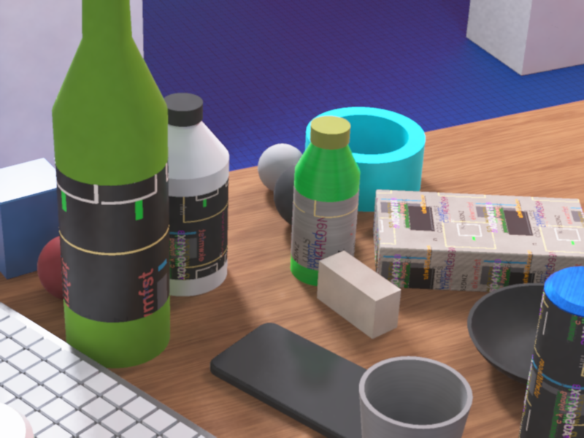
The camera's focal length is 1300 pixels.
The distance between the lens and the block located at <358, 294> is 96.0 centimeters.
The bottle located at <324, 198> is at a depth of 97.8 centimeters.
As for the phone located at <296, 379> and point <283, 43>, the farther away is point <283, 43>.
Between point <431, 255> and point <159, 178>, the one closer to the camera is point <159, 178>.
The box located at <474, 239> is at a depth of 101.8 centimeters.
